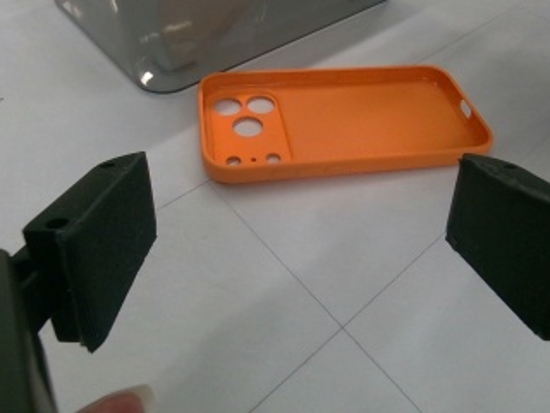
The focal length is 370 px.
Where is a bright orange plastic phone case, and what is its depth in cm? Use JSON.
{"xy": [294, 124], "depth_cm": 20.5}
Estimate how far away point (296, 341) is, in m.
0.14
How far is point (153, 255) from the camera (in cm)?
15.6
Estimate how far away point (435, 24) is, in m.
0.28
